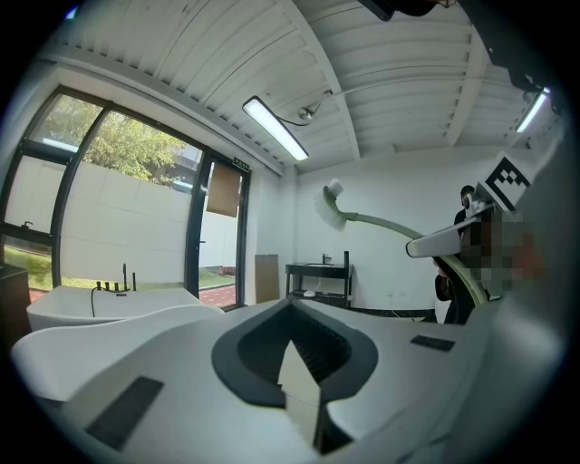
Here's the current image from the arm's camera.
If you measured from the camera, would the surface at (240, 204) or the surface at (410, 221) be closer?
the surface at (410, 221)
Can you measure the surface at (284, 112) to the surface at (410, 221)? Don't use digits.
four hundred thirty-six centimetres
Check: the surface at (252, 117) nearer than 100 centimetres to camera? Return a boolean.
false
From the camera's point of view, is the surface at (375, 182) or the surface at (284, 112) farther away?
the surface at (375, 182)
